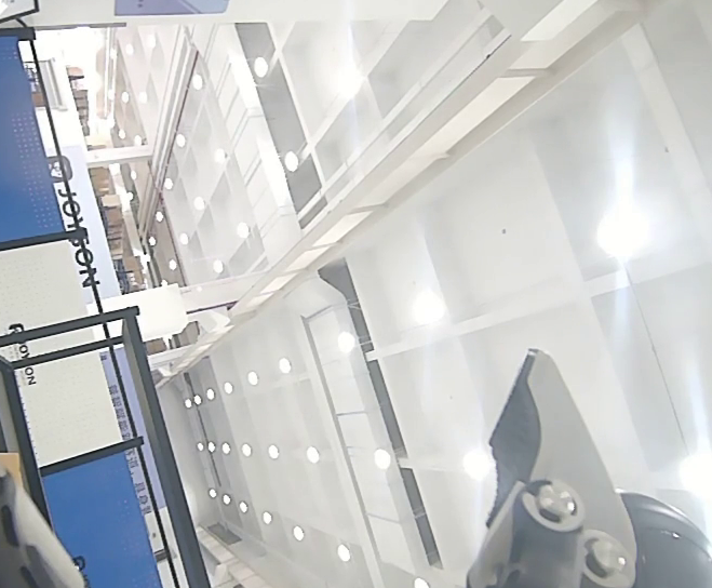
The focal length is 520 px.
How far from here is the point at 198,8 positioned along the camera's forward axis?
356.8 centimetres

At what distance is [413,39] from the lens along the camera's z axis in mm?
4598

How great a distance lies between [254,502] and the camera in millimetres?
6248

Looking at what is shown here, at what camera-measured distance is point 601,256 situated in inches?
151.29

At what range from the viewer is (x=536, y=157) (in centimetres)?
412.8

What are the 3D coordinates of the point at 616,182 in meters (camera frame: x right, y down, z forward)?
(1.691, -0.725, 3.694)

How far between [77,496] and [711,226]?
3.968 metres

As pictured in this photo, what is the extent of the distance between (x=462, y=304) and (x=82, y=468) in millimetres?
3365

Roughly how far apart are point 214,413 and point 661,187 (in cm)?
501.8

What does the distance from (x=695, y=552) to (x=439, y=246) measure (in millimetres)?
4370

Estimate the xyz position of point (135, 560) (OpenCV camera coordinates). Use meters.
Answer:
(-1.304, 1.595, 2.819)

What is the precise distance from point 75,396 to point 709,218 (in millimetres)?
3838

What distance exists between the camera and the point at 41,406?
9.253ft

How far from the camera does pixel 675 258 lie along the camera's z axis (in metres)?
3.409

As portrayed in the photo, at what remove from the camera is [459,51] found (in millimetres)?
4315

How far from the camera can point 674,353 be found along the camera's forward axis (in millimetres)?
3469

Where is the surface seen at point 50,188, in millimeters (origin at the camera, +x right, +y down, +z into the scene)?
(-1969, -698, 3136)
